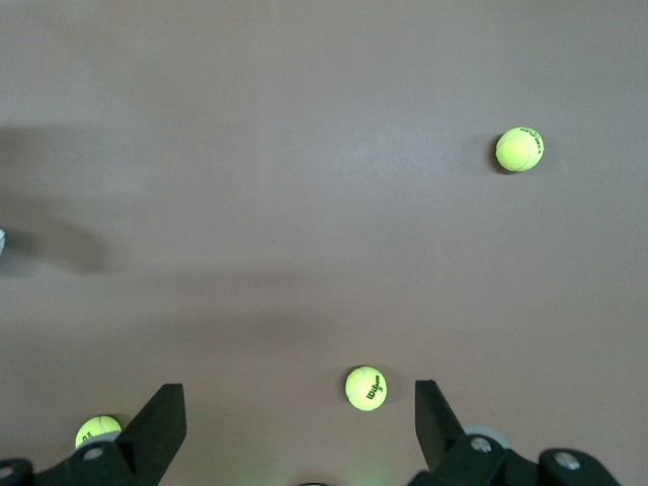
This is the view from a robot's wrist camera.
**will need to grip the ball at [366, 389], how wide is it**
66 millimetres

